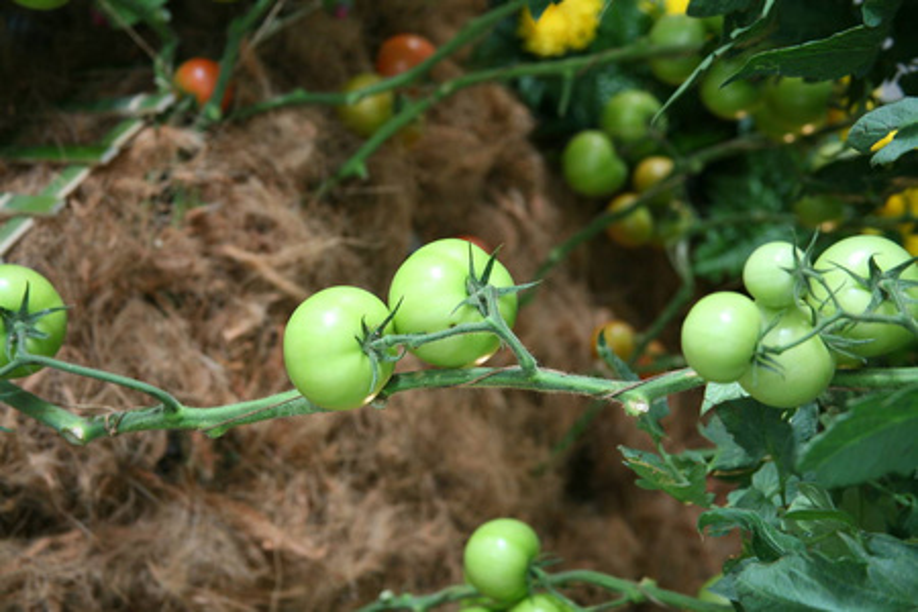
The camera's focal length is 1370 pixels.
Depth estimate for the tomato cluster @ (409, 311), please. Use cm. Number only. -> 55.1
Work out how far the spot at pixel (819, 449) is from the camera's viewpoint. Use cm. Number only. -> 46.0
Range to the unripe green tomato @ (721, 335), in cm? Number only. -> 50.4
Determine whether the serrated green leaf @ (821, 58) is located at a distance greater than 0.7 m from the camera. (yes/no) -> no
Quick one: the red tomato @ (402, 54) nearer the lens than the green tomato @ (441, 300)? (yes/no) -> no
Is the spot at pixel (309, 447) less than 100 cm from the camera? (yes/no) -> yes
